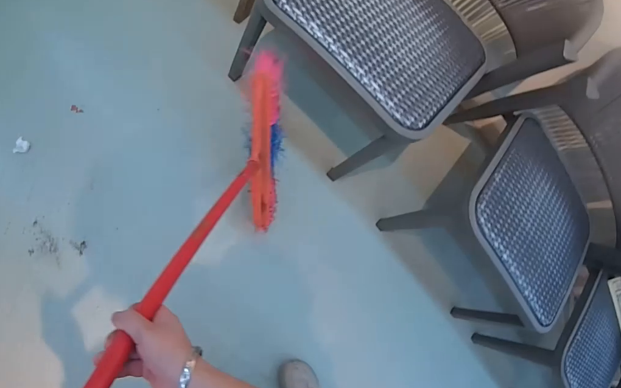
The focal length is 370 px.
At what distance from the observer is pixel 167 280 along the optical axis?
379mm

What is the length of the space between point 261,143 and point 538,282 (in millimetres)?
736

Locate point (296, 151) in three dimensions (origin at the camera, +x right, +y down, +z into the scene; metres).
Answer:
(-0.039, -0.123, 1.057)

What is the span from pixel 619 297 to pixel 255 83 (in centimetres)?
129.8

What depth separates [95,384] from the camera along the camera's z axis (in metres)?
0.24

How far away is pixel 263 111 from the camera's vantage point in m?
0.74

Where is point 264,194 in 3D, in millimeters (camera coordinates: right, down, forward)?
(-102, 1, 841)

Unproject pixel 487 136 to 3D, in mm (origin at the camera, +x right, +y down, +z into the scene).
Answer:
(668, -248, 1308)

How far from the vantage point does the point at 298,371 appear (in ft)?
2.90

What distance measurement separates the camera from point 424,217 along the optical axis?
116.6 cm

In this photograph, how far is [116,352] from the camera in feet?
0.89

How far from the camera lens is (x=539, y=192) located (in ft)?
2.76

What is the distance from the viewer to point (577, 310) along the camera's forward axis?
87.5cm

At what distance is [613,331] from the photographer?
94.9cm
